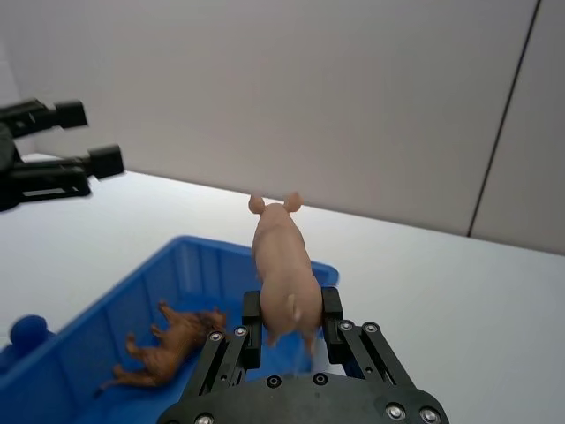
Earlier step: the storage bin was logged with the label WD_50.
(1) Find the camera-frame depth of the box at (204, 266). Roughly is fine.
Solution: 15 inches
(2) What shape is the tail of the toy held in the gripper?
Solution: Short and curled
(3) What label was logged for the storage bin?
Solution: The storage bin was logged with the label WD_50.
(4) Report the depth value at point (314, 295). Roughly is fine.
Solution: 6 inches
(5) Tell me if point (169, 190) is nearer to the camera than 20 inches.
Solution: no
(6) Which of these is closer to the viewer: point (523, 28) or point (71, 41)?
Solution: point (523, 28)
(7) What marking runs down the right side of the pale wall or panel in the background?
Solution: A thin dark line
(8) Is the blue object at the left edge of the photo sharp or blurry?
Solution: Blurry
